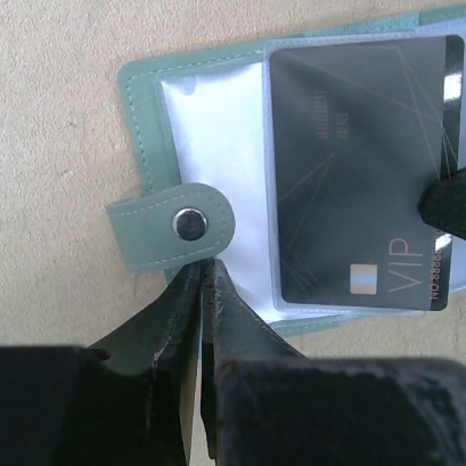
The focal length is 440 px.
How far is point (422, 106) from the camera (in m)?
0.129
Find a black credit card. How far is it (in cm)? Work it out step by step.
Position in the image: (365, 113)
Edges: (366, 43), (366, 307)
Size in the image = 307 − 43 = 264 px
Physical size ≈ 8.5 cm
Distance from the camera = focal length × physical size / size in the image = 440 × 8.5 / 264 = 14.2 cm
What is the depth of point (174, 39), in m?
0.136
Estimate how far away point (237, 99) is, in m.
0.141
